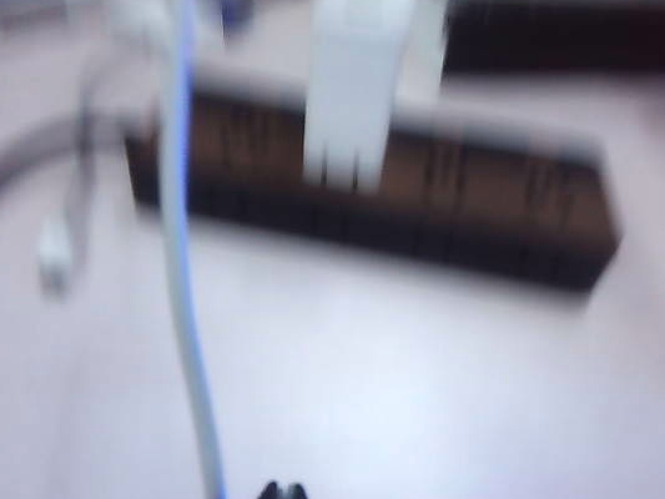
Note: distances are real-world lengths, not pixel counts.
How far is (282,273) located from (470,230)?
77 millimetres

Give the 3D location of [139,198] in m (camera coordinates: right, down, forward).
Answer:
(-0.081, -0.021, 0.239)

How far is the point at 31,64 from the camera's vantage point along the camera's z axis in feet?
1.063

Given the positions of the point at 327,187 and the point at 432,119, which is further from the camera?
the point at 432,119

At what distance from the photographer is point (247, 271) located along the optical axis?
0.230m

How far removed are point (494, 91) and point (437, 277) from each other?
6.56 inches

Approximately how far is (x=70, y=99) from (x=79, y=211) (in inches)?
3.53

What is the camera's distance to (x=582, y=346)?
8.54 inches

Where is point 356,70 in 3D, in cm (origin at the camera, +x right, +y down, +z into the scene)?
(0.8, -6.1, 19.5)

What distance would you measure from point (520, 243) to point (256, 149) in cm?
11.2

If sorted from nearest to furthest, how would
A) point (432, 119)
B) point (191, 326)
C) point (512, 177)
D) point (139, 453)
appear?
point (139, 453)
point (191, 326)
point (512, 177)
point (432, 119)

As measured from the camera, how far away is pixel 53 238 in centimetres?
22.2

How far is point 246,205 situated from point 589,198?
138 mm

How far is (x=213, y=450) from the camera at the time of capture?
6.84 inches

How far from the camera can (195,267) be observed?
0.749 ft

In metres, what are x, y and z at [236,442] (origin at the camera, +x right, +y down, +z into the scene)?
(-0.031, 0.061, 0.179)

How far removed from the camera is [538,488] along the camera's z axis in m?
0.176

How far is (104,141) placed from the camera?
0.282m

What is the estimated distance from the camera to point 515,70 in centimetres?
35.3

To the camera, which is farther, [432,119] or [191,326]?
[432,119]

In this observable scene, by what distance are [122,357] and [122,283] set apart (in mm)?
34

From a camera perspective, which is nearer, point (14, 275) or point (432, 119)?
point (14, 275)

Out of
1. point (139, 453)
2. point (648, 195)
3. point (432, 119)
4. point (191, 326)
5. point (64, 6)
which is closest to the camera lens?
point (139, 453)
